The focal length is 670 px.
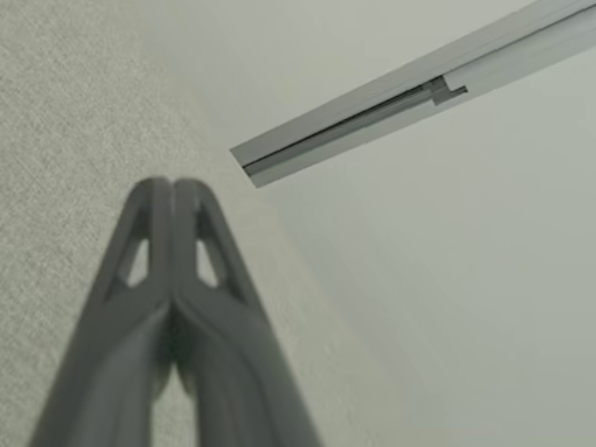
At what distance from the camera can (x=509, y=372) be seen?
97.1 cm

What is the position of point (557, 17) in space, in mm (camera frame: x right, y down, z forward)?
(254, -206, 688)

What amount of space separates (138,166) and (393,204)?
550 mm

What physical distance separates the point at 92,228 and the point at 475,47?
1.821ft

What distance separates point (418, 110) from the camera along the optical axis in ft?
2.485

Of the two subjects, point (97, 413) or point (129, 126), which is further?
point (129, 126)

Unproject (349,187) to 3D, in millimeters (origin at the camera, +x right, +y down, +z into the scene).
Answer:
(59, -44, 813)

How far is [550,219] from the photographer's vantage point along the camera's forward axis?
0.825 meters

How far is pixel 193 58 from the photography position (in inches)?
28.14

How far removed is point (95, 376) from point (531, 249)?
0.837 metres

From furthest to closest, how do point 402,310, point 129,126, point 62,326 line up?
point 402,310 > point 129,126 > point 62,326

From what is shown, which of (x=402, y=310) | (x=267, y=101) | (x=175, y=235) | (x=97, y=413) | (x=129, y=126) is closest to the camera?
(x=97, y=413)

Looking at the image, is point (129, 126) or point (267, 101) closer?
point (129, 126)

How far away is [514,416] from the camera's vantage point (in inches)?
40.11

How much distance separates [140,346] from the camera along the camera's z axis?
0.239 ft

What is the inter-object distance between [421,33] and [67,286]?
21.91 inches

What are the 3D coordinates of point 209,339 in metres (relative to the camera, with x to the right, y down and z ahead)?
(-0.010, 0.012, 0.073)

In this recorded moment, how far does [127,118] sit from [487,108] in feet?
1.713

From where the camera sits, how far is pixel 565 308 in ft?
2.956

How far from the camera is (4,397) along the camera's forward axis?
189mm

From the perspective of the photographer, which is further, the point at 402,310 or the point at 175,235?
the point at 402,310

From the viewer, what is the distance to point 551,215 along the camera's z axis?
2.699 feet

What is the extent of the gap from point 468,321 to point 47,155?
2.500 ft
